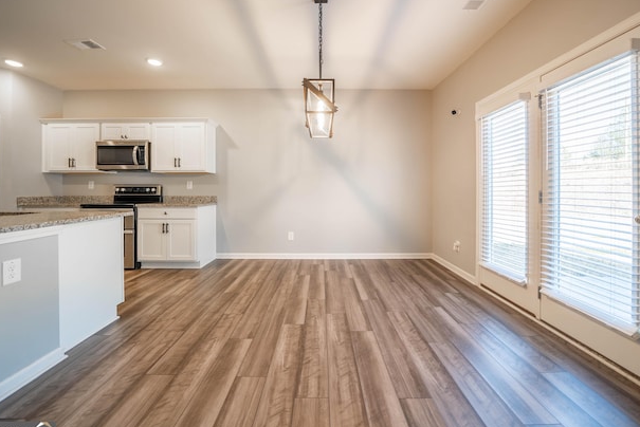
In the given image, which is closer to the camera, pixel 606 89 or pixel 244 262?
pixel 606 89

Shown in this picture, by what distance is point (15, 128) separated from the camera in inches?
158

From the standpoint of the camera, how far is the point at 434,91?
14.5 ft

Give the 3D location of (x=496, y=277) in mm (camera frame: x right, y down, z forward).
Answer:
(1780, 645, 2760)

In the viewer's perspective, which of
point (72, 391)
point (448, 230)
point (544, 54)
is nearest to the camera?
point (72, 391)

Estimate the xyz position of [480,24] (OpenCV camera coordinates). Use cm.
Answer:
(157, -184, 273)

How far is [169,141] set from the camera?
424cm

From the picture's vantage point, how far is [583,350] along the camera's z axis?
69.2 inches

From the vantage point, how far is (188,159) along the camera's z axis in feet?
13.9

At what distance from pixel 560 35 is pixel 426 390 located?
8.57 feet

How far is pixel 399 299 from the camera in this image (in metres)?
2.70

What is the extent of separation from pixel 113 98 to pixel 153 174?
1.41 m

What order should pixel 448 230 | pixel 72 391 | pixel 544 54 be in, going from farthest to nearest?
1. pixel 448 230
2. pixel 544 54
3. pixel 72 391

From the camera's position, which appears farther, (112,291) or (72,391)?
(112,291)

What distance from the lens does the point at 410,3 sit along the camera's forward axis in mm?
2498

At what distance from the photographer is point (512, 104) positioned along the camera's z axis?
250 centimetres

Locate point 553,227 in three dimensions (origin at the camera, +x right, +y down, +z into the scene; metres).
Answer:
(1.77, 0.11, 2.06)

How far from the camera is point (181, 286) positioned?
3188 mm

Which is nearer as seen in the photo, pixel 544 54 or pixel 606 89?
pixel 606 89

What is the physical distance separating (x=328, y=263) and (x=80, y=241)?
293 centimetres

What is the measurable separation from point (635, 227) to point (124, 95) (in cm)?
612

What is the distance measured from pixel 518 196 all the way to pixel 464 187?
1.03 metres

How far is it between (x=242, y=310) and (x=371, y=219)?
105 inches
